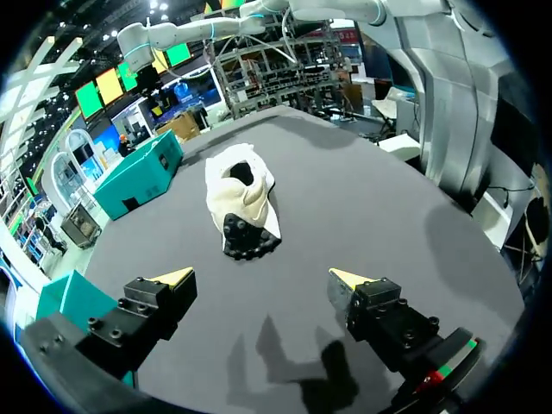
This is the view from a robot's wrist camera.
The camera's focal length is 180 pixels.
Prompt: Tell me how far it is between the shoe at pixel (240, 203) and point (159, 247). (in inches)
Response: About 10.2in

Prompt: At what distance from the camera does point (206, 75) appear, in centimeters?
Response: About 449.6cm

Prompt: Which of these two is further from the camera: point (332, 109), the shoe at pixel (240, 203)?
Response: Point (332, 109)

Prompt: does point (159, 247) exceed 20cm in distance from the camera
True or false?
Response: True

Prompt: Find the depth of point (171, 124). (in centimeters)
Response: About 264.3cm

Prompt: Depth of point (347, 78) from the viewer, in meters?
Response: About 2.296m

